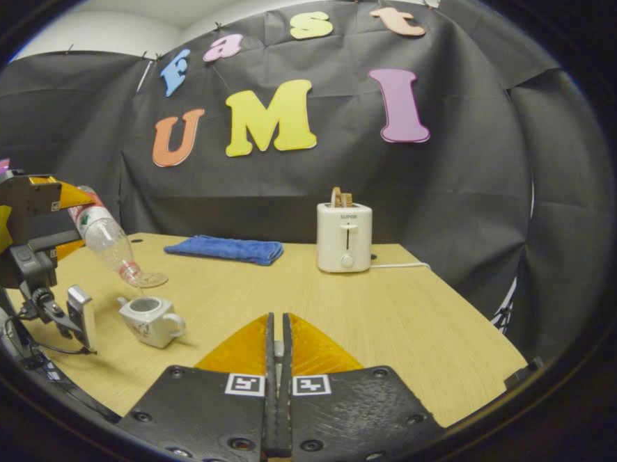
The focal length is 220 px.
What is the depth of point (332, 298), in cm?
36.8
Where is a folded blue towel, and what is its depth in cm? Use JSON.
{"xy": [224, 248], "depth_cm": 63.8}
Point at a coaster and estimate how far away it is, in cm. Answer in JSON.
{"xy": [151, 280], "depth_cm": 41.8}
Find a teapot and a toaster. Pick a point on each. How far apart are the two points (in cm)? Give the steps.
Teapot: at (151, 317), depth ≈ 19.7 cm
Toaster: at (344, 237), depth ≈ 46.7 cm
Offset in the image plane ≈ 29.5 cm
Depth offset = 46.7 − 19.7 = 27.0 cm
Distance = √(offset in the image plane² + depth offset²) = √(29.5² + 27.0²) = 40.0 cm
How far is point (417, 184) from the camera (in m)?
0.581
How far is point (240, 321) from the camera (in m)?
0.298
